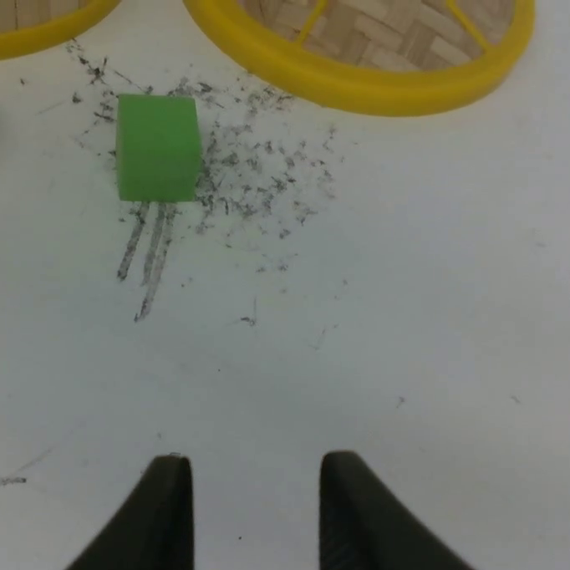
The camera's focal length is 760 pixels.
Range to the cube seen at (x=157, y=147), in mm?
About 328 millimetres.
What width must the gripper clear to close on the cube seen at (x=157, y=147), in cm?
Somewhere near 3.6 centimetres.
